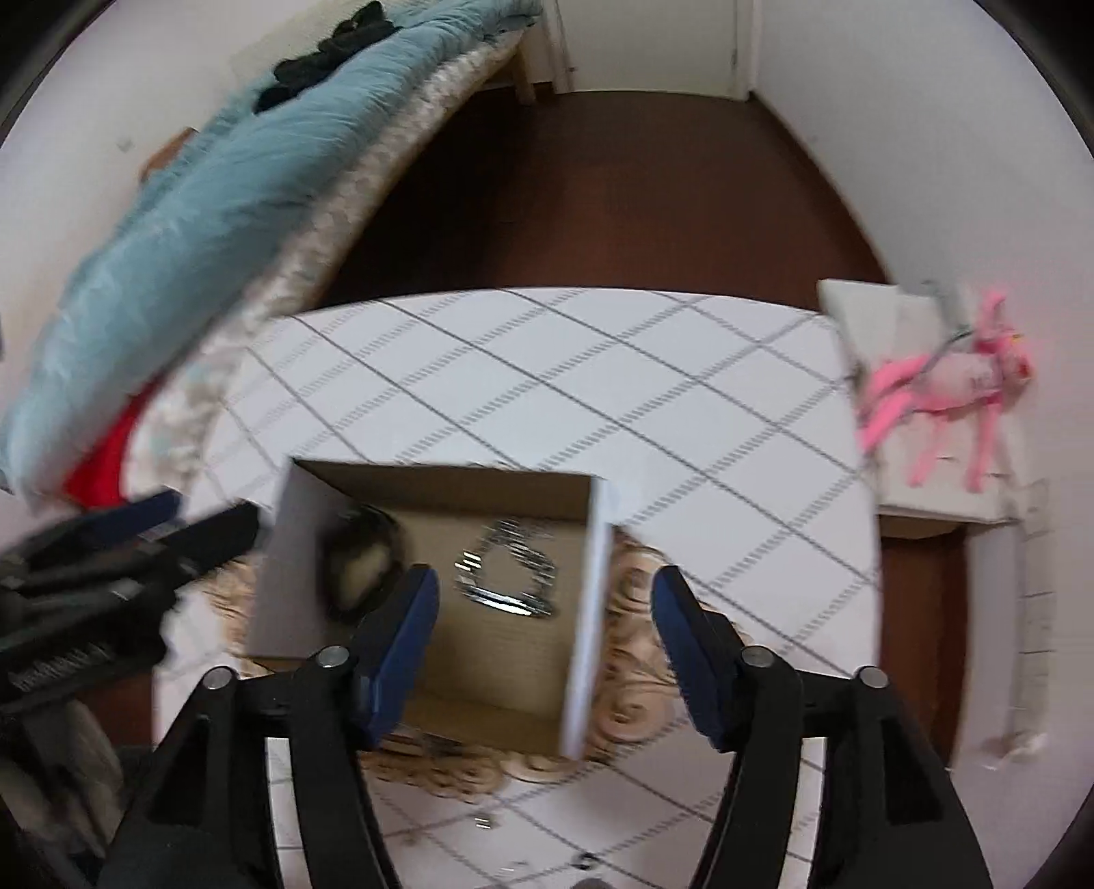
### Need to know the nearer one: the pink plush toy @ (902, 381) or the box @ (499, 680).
the box

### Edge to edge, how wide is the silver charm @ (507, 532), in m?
~0.059m

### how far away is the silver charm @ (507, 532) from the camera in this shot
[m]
~0.242m

